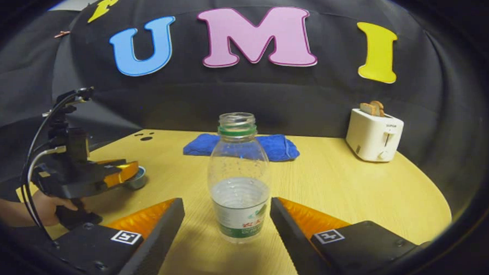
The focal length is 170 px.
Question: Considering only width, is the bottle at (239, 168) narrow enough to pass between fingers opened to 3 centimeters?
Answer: No.

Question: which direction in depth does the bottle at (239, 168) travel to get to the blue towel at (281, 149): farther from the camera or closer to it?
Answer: farther

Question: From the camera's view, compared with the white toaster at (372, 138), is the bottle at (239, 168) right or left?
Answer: left

